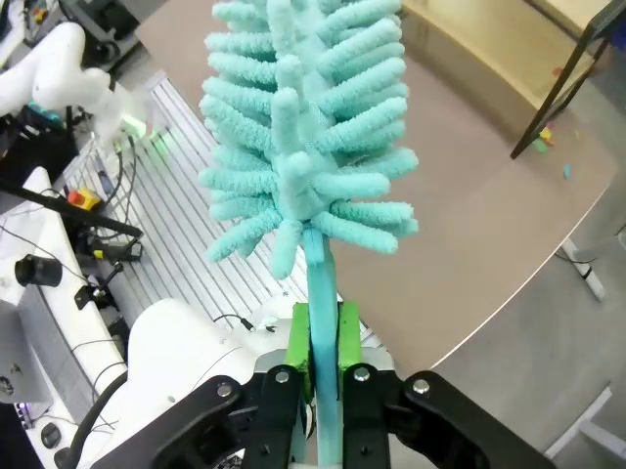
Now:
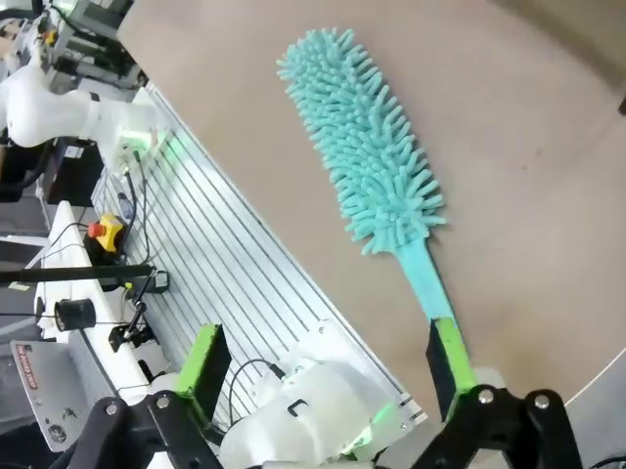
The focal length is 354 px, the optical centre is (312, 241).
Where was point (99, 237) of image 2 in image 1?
[76, 205]
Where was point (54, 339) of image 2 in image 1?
[2, 301]
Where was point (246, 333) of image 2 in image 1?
[213, 297]
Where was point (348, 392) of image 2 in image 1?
hidden
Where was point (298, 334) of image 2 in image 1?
[262, 299]
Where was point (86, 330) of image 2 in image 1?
[45, 290]
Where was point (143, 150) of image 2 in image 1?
[136, 137]
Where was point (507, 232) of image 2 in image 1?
[431, 217]
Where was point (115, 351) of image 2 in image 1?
[80, 308]
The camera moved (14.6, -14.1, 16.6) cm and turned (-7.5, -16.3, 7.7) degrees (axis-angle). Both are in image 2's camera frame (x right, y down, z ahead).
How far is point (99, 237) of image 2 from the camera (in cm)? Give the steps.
Match in image 1: (76, 205)
Lens distortion: too large to triangulate
Depth ≈ 85.8 cm
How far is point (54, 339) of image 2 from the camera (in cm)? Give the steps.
Match in image 1: (2, 301)
Lens distortion: too large to triangulate
Depth ≈ 96.0 cm
